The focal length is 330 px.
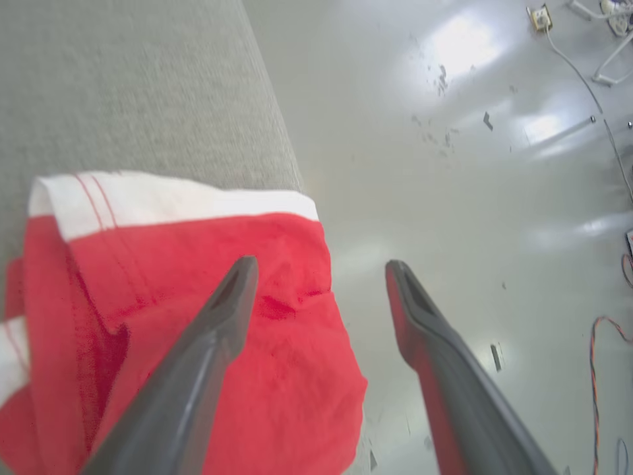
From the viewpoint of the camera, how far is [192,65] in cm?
17.5

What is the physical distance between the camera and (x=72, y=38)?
0.142 m

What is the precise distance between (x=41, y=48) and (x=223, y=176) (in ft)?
0.311

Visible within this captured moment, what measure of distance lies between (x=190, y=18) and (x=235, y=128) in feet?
0.221

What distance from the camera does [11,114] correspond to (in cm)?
12.4

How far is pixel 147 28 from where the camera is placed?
0.534ft

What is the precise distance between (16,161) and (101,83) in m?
0.051

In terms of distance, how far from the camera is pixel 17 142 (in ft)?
0.405

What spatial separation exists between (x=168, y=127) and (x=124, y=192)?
4.2cm

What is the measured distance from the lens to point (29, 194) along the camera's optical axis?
4.87 inches

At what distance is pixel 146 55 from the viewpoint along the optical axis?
160 millimetres

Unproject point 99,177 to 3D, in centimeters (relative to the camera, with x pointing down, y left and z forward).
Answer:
(-2.6, 9.3, 13.7)

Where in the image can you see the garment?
(149,263)

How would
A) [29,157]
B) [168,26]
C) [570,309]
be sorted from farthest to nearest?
[570,309] > [168,26] > [29,157]

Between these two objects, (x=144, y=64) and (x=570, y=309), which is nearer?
(x=144, y=64)

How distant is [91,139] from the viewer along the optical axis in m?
0.140

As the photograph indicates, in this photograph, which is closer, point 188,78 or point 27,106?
point 27,106

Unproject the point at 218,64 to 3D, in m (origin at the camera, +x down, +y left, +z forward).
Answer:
(-0.100, 0.056, 0.185)
